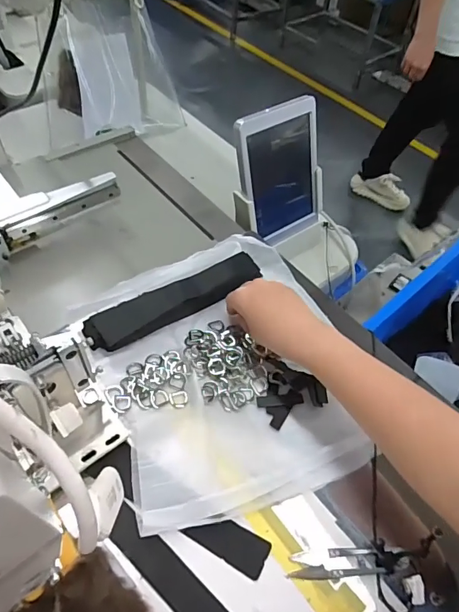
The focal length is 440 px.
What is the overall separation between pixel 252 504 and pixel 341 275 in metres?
0.464

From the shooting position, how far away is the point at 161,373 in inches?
18.71

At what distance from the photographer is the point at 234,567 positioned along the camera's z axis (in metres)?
0.378

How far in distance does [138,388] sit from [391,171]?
5.948 feet

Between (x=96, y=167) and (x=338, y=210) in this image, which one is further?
(x=338, y=210)

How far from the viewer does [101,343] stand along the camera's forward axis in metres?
0.472

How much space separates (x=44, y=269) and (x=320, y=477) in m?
0.422

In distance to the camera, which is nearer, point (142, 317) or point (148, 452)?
point (148, 452)

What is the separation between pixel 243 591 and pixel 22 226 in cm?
46.1

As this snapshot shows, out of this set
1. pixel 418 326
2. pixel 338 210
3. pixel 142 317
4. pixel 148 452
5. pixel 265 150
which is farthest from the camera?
pixel 338 210

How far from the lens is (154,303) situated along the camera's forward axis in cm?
51.2

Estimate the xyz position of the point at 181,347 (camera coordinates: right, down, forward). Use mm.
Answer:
(-54, 47, 494)

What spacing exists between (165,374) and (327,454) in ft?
0.612

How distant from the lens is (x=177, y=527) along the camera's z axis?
0.381m

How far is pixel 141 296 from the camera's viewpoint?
1.682 feet

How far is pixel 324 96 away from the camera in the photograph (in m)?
2.038

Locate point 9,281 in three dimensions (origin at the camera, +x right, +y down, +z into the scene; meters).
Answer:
(-0.274, -0.031, 0.544)

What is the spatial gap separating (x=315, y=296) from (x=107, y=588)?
0.378 metres

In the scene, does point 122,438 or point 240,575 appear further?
point 122,438

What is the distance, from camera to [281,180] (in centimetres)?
68.9

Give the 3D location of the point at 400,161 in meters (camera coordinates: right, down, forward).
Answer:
(0.739, -0.624, 1.890)

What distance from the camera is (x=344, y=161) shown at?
208.0 cm

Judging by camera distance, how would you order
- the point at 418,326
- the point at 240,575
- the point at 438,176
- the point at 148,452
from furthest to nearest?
the point at 438,176, the point at 418,326, the point at 148,452, the point at 240,575
